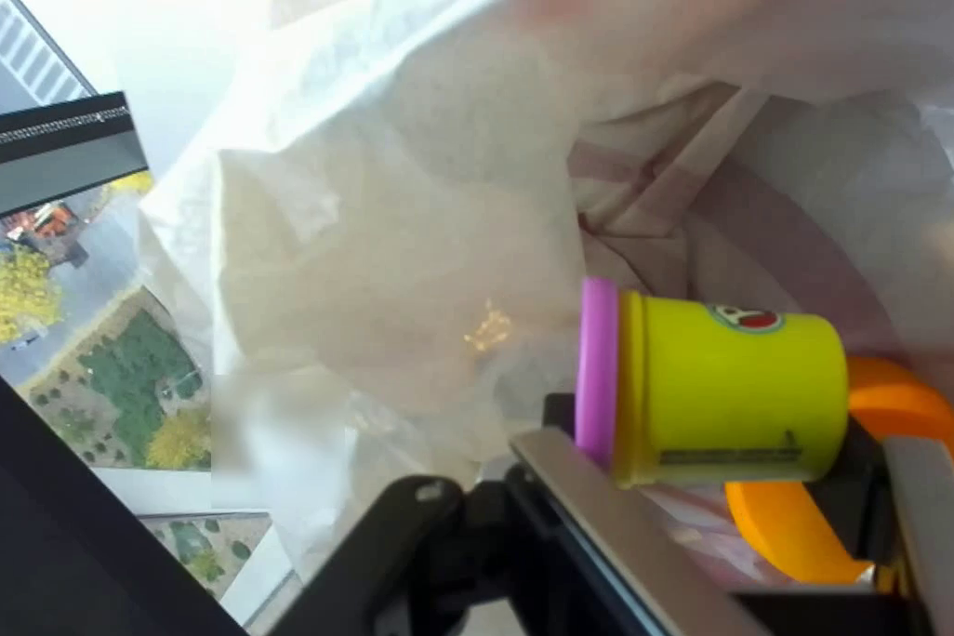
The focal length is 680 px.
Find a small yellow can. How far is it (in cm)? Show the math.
Pixel: (709, 379)
Edges: (706, 482), (719, 305)
Span in the image = √((719 - 706)² + (482 - 305)²) = 177 px
Real span ≈ 3.8 cm
Depth = focal length · real span / span in the image = 680 · 3.8 / 177 = 14.6 cm
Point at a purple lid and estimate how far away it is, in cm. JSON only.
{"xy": [598, 303], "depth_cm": 13.4}
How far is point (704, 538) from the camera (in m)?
0.262
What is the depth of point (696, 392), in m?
0.134
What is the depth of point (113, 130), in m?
0.969
